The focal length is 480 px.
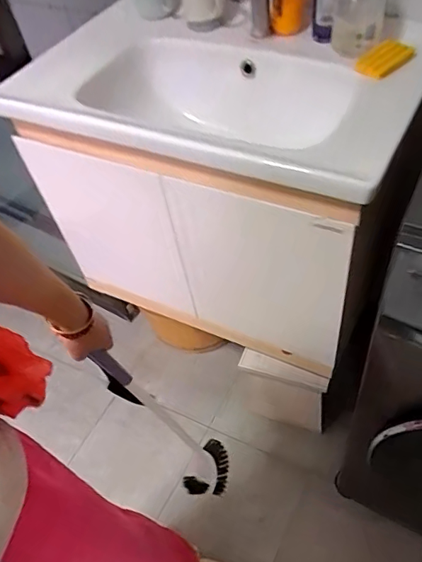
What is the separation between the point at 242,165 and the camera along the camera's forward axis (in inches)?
27.29

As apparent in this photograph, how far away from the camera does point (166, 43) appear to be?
42.09 inches

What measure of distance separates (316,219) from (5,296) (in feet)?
1.43

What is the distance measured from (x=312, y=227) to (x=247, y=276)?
0.23 metres

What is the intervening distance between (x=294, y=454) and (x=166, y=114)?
89.9 centimetres

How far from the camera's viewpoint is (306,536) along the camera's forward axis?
42.79 inches

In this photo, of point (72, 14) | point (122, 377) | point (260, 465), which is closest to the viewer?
point (122, 377)

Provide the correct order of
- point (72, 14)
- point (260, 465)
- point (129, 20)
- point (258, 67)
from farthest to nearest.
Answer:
point (72, 14)
point (260, 465)
point (129, 20)
point (258, 67)

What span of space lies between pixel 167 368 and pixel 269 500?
489mm

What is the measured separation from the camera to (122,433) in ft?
4.63

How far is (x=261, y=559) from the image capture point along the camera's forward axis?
1070mm

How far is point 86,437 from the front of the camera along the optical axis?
4.572 ft

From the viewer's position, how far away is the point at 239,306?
1007 mm

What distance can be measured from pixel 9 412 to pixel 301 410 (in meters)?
0.86

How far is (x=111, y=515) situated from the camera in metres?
0.69

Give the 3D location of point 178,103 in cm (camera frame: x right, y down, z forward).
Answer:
(-6.9, -38.1, 108.1)

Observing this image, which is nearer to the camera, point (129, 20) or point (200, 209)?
point (200, 209)

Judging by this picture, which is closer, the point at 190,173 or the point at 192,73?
the point at 190,173

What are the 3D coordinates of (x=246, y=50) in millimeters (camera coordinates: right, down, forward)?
(70, -444, 969)

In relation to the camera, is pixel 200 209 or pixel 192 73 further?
pixel 192 73

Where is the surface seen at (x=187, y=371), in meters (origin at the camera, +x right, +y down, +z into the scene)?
(-0.070, 0.274, 1.413)

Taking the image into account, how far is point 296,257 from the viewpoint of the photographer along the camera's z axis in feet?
2.65

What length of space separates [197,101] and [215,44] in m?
0.11
